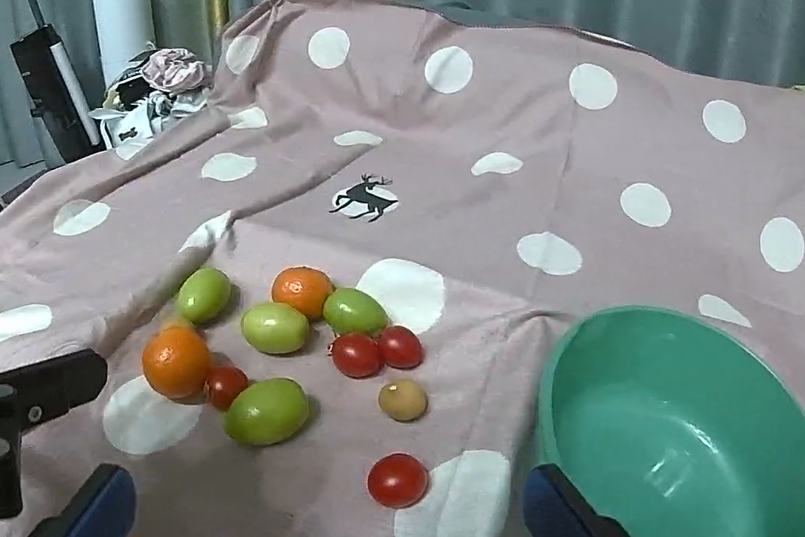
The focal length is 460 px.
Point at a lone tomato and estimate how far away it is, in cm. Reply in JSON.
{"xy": [398, 479], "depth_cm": 23.0}
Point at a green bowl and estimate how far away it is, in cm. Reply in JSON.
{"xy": [686, 448], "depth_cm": 24.8}
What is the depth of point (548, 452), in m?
0.173
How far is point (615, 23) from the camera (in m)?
0.694
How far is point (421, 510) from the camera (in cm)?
23.1
